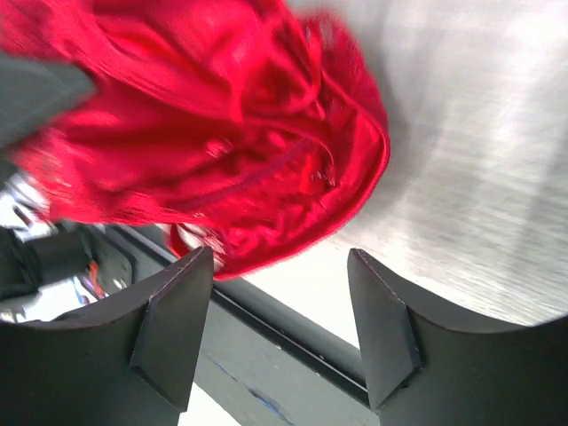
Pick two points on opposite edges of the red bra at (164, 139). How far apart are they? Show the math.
Physical span ~ 16.5 cm
Endpoints: (30, 139), (388, 139)
Apparent span = 388 - 30 = 358 px
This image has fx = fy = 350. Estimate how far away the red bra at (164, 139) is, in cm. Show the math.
Distance = focal length * physical span / apparent span = 350 * 16.5 / 358 = 16.1 cm
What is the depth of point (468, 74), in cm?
16.6
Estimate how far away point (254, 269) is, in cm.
20.7
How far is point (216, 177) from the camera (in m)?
0.168
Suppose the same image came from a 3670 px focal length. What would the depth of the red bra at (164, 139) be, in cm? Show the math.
Distance = focal length * physical span / apparent span = 3670 * 16.5 / 358 = 169.1 cm
